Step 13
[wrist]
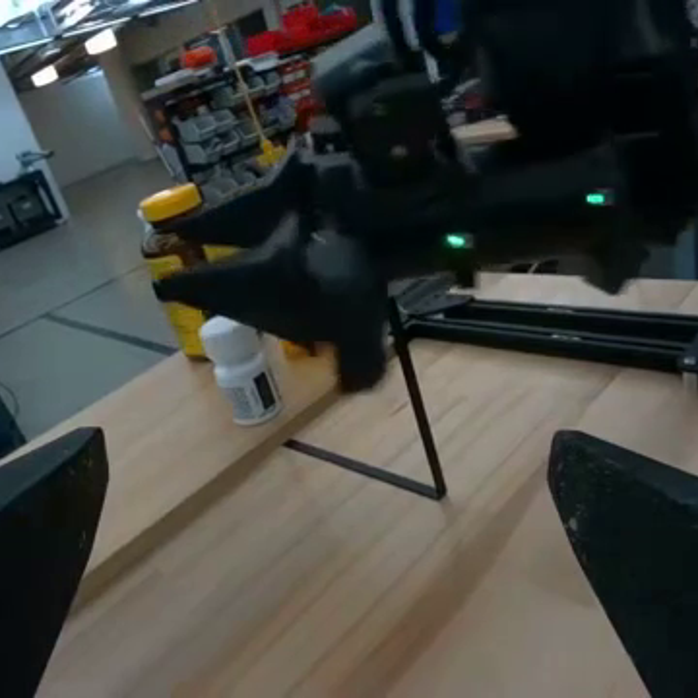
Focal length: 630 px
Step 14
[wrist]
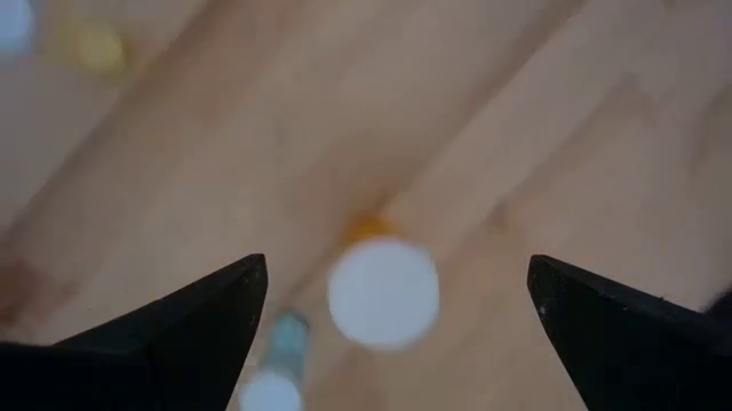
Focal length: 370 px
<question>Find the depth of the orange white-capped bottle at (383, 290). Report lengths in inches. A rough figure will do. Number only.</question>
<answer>6</answer>
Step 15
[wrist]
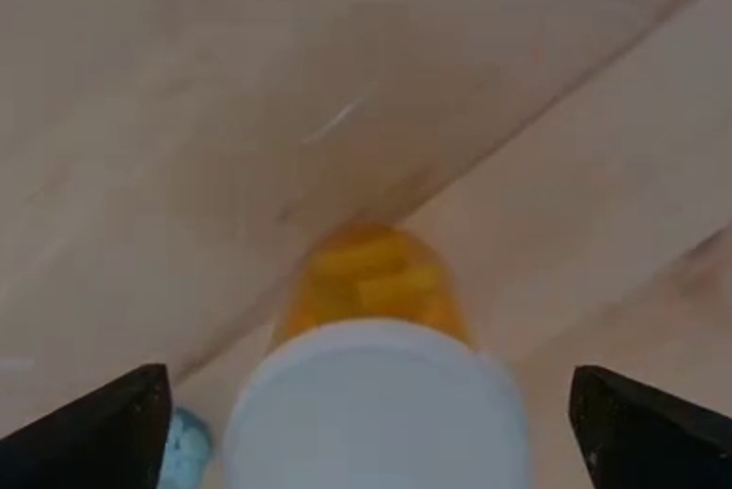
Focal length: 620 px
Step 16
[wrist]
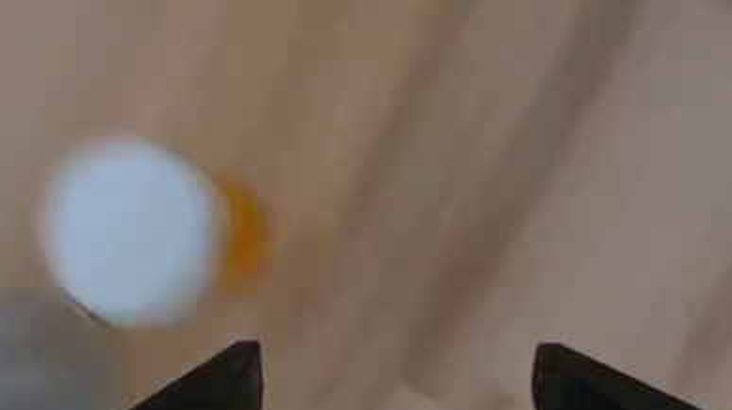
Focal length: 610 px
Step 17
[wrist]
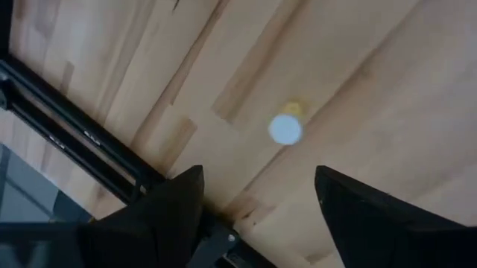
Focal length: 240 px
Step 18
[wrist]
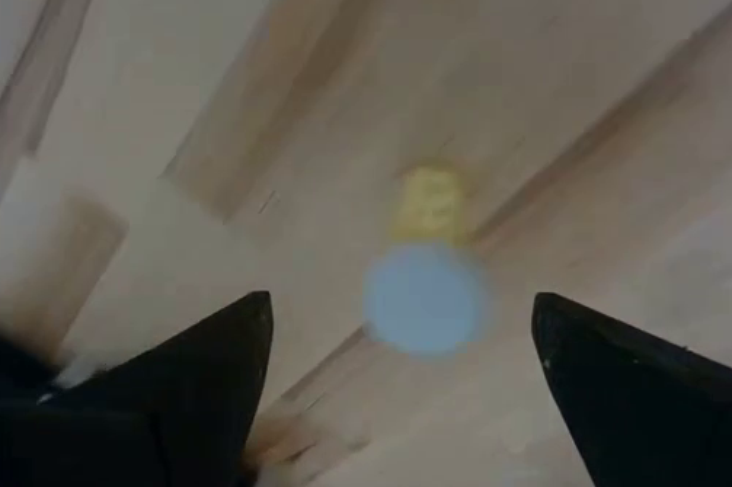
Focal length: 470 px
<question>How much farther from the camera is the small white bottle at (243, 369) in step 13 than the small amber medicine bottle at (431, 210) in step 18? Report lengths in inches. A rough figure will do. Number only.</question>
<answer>9</answer>
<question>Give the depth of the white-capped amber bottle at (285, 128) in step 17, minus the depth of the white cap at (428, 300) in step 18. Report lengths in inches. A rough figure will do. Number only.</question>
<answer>4</answer>
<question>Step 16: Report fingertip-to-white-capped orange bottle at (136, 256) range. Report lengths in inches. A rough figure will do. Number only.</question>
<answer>3</answer>
